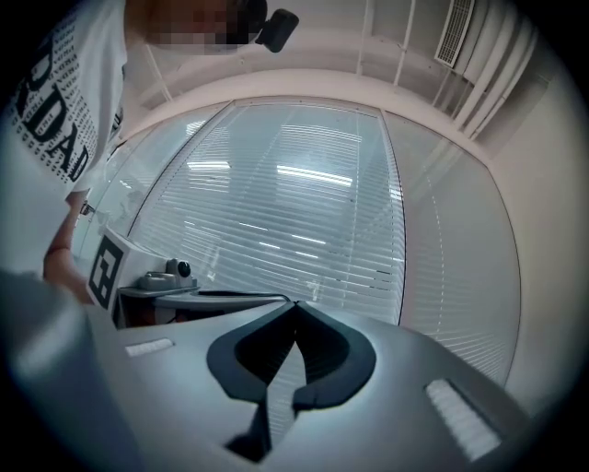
Input: Let me know the depth of the blinds at column 285, row 213. [cm] No need to be exact.
Output: 38 centimeters
Input: The surface at column 407, row 262 and the surface at column 196, row 210: which of them is farther from the lens?
Output: the surface at column 196, row 210
Input: Which is closer to the camera if you compare the surface at column 247, row 200 and the surface at column 276, row 150?
Output: the surface at column 247, row 200
Input: Guess how far the surface at column 377, row 252 is from the lens. [cm] No need to be exact.
Output: 34 centimeters
Input: In three-dimensional space, how far apart are the surface at column 407, row 262 and the blinds at column 285, row 213? [cm] No need to be exact.
Output: 37 centimeters
Input: The surface at column 388, row 270 and the surface at column 205, row 222: which one is nearer to the camera?
Output: the surface at column 388, row 270
Input: If you measured straight from the surface at column 388, row 270 to the surface at column 377, row 252 with a ruler, what would you get? [cm] No need to be exact.
Output: 6 centimeters
